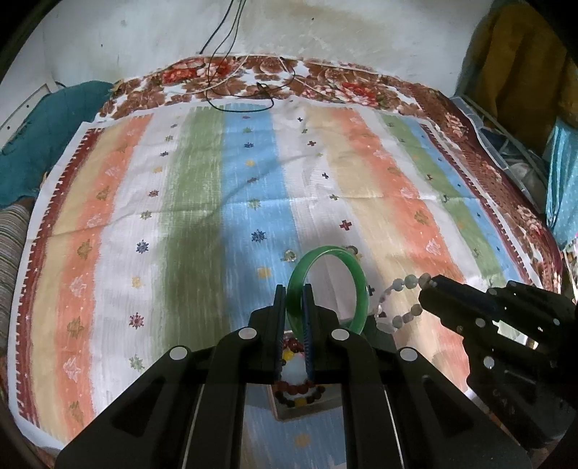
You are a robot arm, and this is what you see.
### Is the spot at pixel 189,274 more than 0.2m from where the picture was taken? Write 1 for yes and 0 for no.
1

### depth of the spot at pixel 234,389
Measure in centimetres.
The spot at pixel 234,389 sits about 5cm away.

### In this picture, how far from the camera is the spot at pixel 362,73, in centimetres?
74cm from the camera.

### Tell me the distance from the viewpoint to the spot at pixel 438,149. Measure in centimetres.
Approximately 63cm.

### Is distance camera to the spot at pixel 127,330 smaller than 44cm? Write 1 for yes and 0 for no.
1

